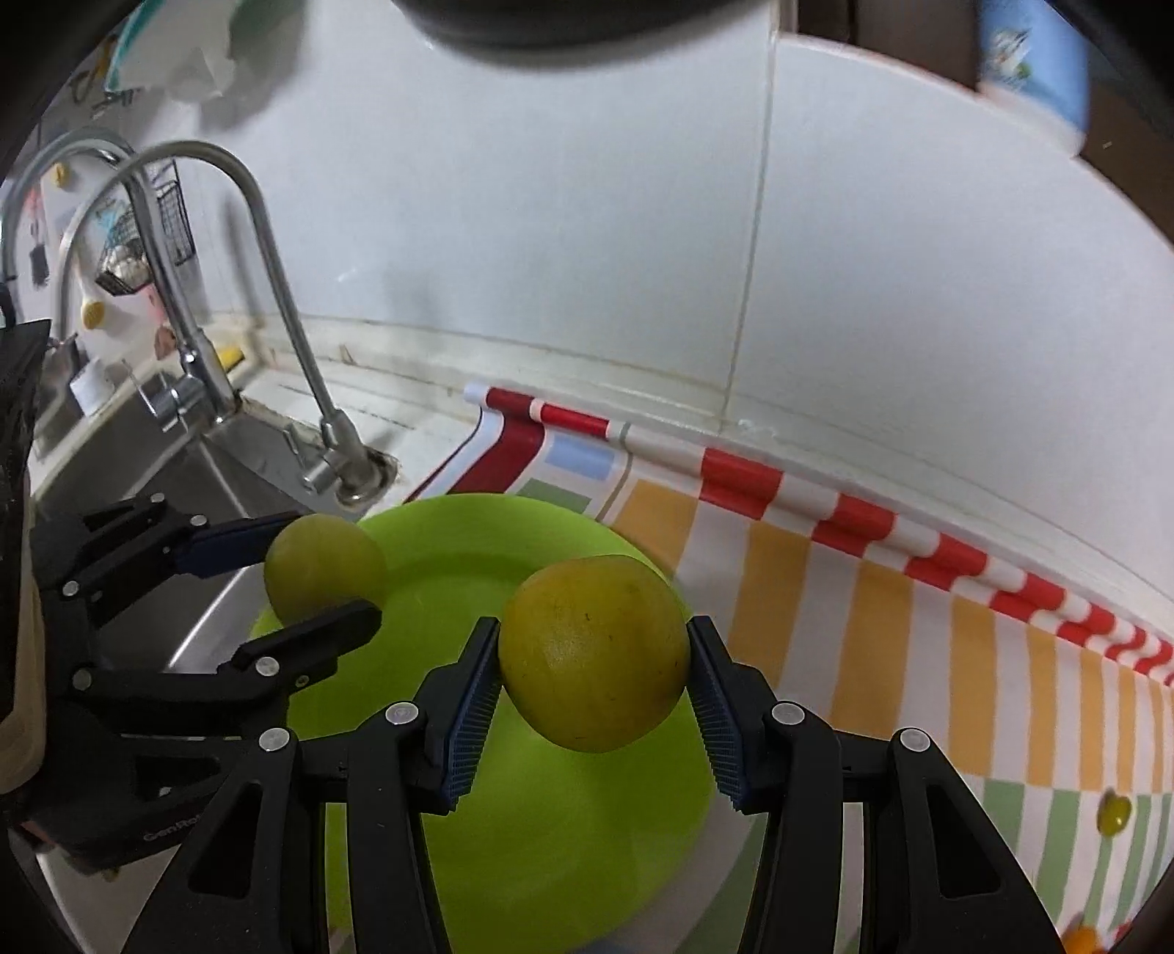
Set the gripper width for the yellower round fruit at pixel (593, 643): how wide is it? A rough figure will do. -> 43 mm
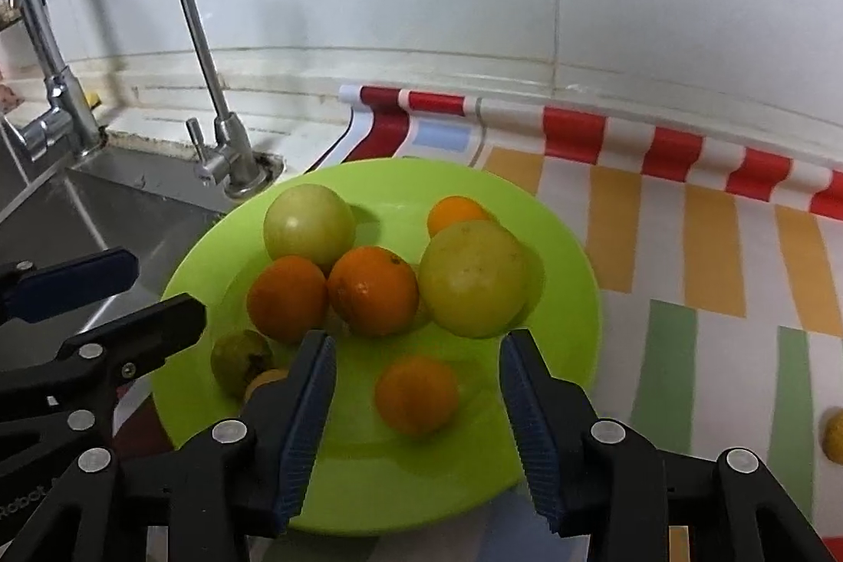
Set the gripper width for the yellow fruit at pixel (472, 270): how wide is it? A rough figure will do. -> 47 mm
